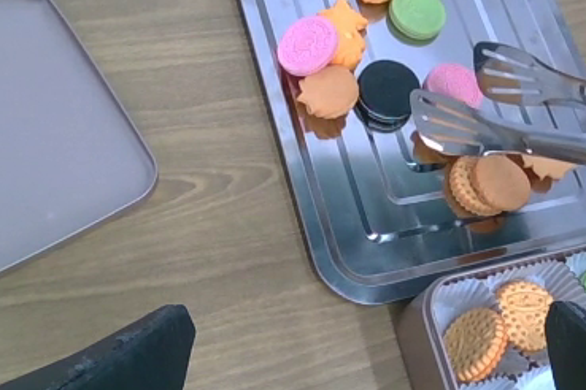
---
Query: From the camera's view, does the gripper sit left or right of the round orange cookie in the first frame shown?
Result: Left.
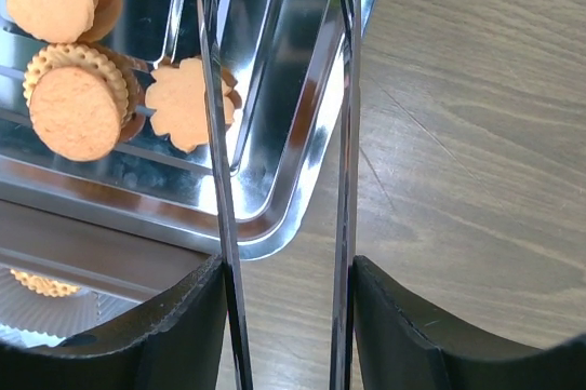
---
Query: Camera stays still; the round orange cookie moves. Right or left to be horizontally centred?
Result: Right.
